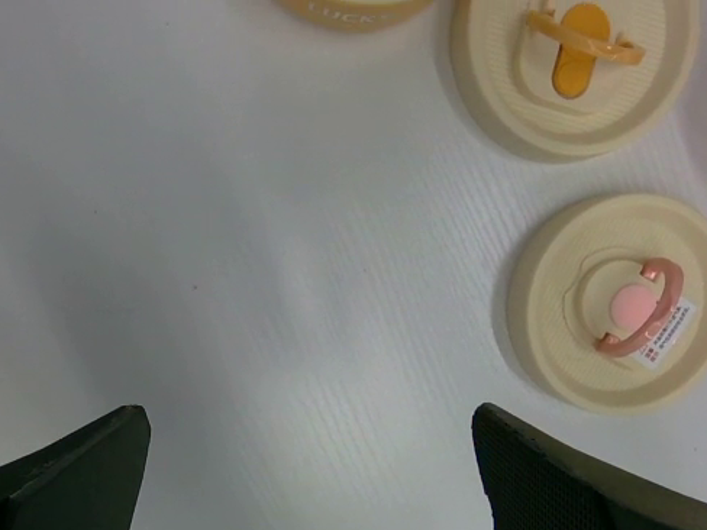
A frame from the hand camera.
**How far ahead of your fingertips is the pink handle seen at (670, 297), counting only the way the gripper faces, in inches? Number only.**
4

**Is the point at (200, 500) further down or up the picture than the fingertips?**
down

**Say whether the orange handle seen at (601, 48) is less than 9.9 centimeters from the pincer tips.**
no

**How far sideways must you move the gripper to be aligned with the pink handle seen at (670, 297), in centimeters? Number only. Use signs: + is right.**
17

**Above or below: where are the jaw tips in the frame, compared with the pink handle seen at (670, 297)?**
below

